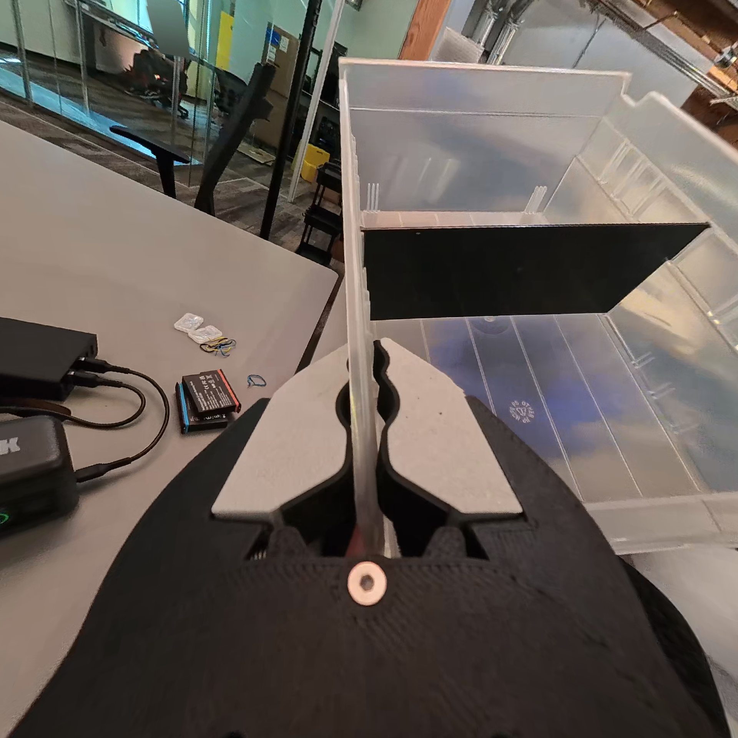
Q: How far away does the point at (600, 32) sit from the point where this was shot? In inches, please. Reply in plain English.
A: Roughly 129.8 in from the viewpoint.
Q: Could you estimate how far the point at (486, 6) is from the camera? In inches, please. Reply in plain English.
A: That's 123.1 in.
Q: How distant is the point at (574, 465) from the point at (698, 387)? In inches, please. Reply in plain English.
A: Close to 3.2 in.
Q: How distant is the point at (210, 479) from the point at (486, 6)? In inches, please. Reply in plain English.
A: Estimated: 194.4 in.
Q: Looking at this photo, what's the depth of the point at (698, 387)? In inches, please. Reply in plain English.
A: 7.0 in or so.
